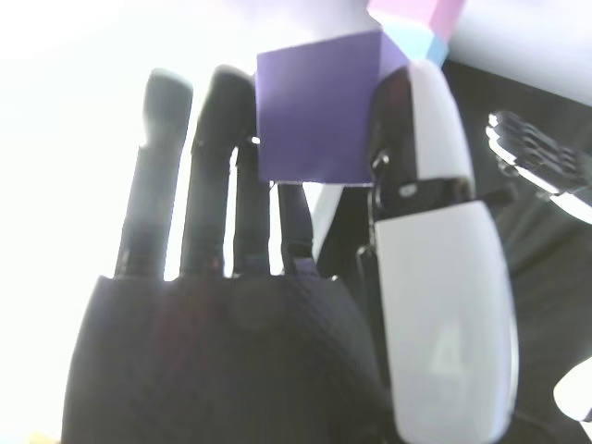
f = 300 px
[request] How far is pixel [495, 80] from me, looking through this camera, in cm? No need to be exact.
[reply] The camera is 60 cm from pixel [495, 80].
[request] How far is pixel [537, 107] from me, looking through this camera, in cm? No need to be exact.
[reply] The camera is 57 cm from pixel [537, 107].
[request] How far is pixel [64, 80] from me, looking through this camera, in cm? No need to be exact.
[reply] The camera is 20 cm from pixel [64, 80].
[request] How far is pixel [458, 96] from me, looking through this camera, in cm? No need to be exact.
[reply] The camera is 66 cm from pixel [458, 96].
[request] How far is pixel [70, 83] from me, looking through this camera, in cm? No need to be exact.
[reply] The camera is 21 cm from pixel [70, 83].
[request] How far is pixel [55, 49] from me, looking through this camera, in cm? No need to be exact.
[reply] The camera is 19 cm from pixel [55, 49].
